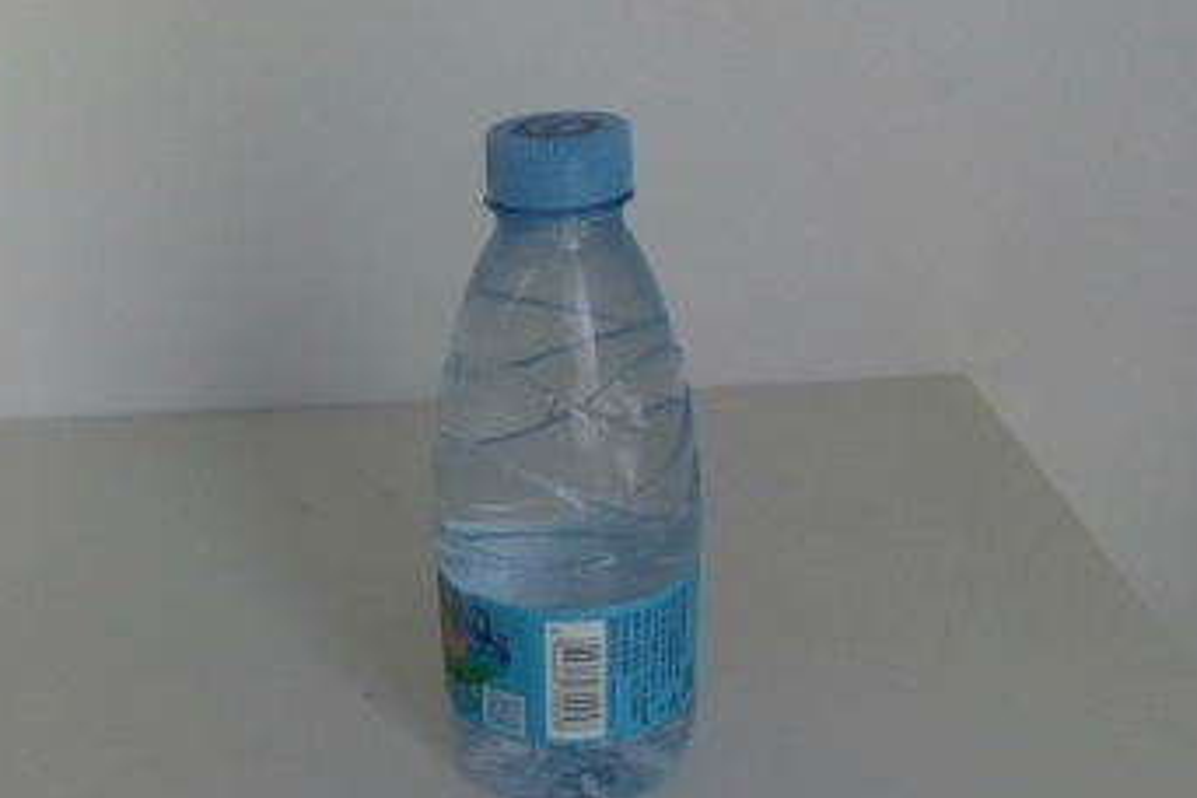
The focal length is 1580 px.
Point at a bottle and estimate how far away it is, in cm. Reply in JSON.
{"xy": [565, 407], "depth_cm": 35.1}
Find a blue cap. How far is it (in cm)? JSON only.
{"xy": [558, 155], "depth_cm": 32.3}
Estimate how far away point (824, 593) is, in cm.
49.2
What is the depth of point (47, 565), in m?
0.54
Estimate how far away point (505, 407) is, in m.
0.36
